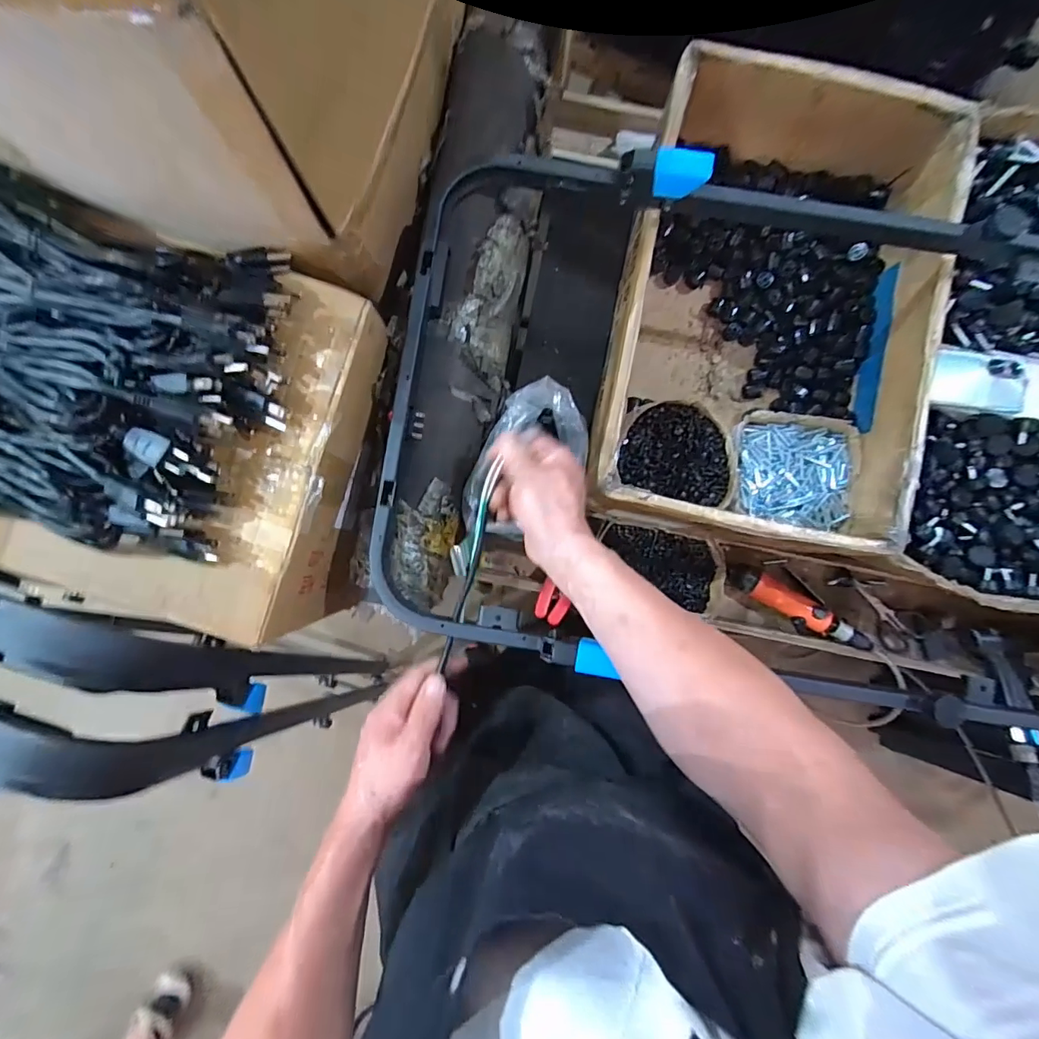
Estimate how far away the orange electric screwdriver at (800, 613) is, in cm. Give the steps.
Opposite edges: (732, 566), (867, 650)
Real size parallel to the image plane ≈ 23.3 cm
Size in pixels = √((867 − 732)² + (650 − 566)²) = 159 px
Focal length ≈ 500 px
Depth = focal length × real size ÷ size in pixels = 500 × 23.3 ÷ 159 = 73.3 cm
